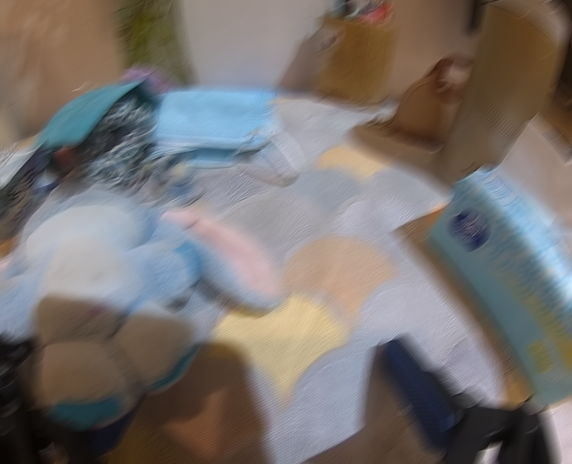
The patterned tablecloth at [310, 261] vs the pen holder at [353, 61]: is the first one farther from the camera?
No
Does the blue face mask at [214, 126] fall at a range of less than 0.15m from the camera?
No
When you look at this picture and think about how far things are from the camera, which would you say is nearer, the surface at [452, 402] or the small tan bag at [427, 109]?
The surface at [452, 402]
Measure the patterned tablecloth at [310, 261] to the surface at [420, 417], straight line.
~0.104m
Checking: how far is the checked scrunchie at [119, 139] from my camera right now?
~0.162m
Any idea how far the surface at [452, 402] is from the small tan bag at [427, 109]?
~0.282m
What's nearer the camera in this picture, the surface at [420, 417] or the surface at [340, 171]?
The surface at [420, 417]
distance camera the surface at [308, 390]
~0.107m
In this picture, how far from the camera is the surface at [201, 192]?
~0.184m
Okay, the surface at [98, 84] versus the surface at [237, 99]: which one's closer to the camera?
The surface at [237, 99]
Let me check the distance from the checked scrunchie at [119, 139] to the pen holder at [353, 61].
~0.264m
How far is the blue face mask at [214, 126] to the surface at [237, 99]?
~0.031m
